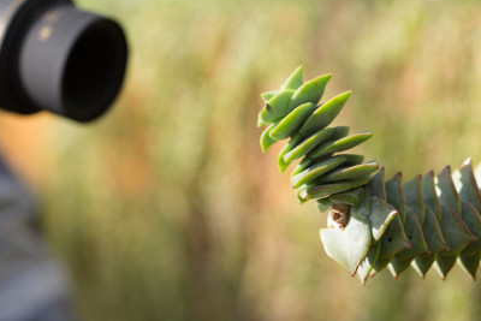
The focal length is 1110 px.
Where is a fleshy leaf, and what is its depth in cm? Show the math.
Position in the image: (452, 239)
Edges: (445, 278), (455, 210)
Size in the image = sqrt((455 - 445)**2 + (278 - 210)**2) = 69 px
Actual size ~ 2.2 cm
Depth = focal length * actual size / size in the image = 1110 * 2.2 / 69 = 35.4 cm
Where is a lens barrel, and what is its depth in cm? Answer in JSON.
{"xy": [10, 42], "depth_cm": 55.1}
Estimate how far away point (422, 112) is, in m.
0.74
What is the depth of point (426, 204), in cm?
36.6
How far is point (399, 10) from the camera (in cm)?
74.5
